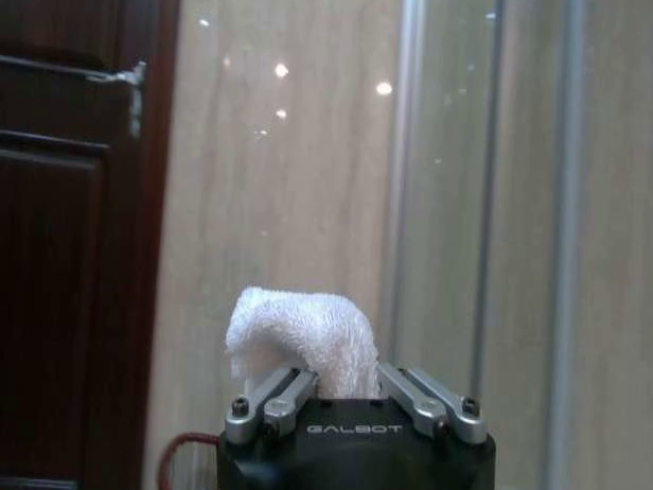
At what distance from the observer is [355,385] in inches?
6.60

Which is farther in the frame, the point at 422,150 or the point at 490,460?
the point at 422,150

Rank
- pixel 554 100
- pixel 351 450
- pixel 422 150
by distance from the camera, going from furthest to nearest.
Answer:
1. pixel 422 150
2. pixel 554 100
3. pixel 351 450

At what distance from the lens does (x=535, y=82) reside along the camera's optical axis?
356mm

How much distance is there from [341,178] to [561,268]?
1.690 ft

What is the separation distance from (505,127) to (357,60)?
0.48m

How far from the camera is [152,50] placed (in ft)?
2.47

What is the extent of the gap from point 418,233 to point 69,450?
93.4 centimetres

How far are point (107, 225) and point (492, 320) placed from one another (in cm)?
87.1

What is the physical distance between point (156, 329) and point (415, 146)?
0.64m

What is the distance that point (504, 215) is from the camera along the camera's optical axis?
378 mm

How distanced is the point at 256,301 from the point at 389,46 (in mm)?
734

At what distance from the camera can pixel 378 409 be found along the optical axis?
0.14 metres

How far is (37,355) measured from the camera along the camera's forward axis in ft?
2.74

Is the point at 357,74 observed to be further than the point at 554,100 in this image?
Yes

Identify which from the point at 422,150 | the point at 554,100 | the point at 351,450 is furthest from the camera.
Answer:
the point at 422,150

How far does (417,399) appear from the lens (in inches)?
5.45

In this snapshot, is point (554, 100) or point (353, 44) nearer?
point (554, 100)

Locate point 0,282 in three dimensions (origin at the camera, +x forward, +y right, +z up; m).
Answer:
(0.829, -0.800, -0.069)

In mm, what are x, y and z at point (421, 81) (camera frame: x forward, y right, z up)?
(762, 210, 273)

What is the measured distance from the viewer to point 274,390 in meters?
0.15

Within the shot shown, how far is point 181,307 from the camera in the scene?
0.76m

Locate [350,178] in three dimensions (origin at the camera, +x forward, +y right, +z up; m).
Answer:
(0.785, 0.053, 0.113)
